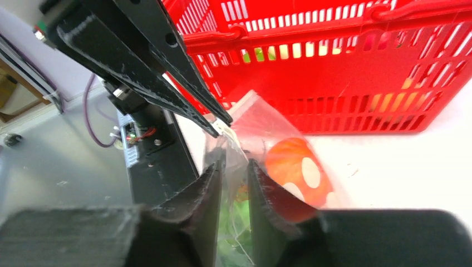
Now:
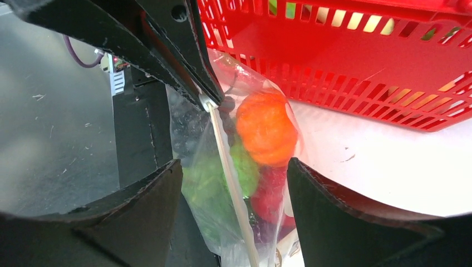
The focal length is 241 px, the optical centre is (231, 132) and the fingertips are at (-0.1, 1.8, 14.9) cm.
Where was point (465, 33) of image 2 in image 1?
[392, 36]
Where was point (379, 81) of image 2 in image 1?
[351, 94]
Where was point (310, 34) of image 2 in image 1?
[283, 70]
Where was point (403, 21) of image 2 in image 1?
[343, 39]
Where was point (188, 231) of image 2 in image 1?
out of view
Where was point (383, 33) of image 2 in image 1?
[334, 53]
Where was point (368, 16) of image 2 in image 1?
[317, 42]
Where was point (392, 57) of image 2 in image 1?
[350, 70]
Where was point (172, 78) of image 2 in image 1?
[179, 99]
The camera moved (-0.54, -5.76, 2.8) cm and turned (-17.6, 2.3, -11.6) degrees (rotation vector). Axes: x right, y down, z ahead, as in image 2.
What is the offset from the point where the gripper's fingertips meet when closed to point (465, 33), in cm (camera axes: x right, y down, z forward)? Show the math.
Match in image 1: (392, 36)
Lens distortion: small
With the camera's turn undone = (392, 36) rotated by (17.6, -2.3, 11.6) degrees = (430, -18)
Disparity in y = -18 - 33 = -51 px
Pixels from centre = -18 - 132 = -150 px
Depth = (focal length · move down - pixels from centre · move ahead) / disparity = (241 · (-5.76) - (-150) · 2.8) / (-51) = (-1388.16 - (-420)) / (-51) = -968.16 / (-51) = 19.0 cm
Right of the camera ≈ 18.8 cm
Down from the camera ≈ -7.9 cm
From the fingertips = (right, down, depth) - fingertips = (18.8, -7.9, 19.0) - (-0.1, 1.8, 14.9) = (18.9, -9.7, 4.1) cm
Between the fingers? no
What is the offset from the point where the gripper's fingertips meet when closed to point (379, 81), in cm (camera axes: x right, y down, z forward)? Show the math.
Match in image 1: (351, 94)
Lens distortion: small
With the camera's turn undone = (351, 94) rotated by (17.6, -2.3, 11.6) degrees = (362, 41)
Disparity in y = 41 - 81 = -40 px
Pixels from centre = 41 - 132 = -91 px
Depth = (focal length · move down - pixels from centre · move ahead) / disparity = (241 · (-5.76) - (-91) · 2.8) / (-40) = (-1388.16 - (-254.8)) / (-40) = -1133.36 / (-40) = 28.3 cm
Right of the camera ≈ 17.6 cm
Down from the camera ≈ -6.1 cm
From the fingertips = (right, down, depth) - fingertips = (17.6, -6.1, 28.3) - (-0.1, 1.8, 14.9) = (17.7, -7.9, 13.4) cm
Between the fingers? no
